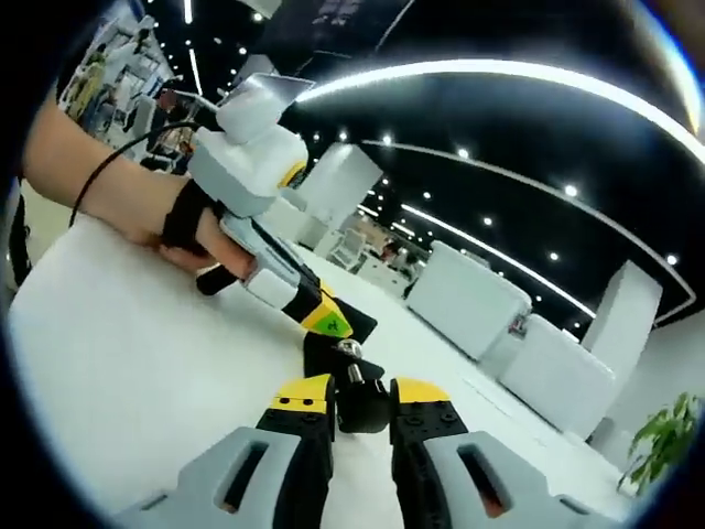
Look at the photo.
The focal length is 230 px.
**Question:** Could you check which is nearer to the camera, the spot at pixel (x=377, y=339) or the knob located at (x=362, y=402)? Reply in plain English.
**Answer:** That would be the knob located at (x=362, y=402).

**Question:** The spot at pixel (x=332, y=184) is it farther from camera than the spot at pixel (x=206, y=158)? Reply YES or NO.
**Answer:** YES

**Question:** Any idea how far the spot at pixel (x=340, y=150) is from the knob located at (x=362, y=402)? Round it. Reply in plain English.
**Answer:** 527 cm or so.

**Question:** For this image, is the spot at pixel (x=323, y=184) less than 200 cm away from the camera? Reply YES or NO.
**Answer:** NO

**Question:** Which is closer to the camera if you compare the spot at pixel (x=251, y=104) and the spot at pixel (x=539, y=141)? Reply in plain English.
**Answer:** It looks like the spot at pixel (x=251, y=104) is nearer.

